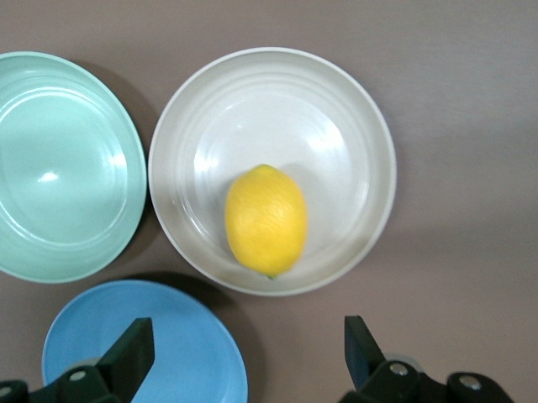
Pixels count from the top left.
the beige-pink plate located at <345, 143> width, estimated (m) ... 0.194
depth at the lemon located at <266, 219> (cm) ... 21.7
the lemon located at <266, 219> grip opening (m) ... 0.058
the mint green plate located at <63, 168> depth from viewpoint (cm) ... 29.2
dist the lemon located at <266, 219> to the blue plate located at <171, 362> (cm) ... 17.8
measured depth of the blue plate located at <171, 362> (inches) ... 11.6
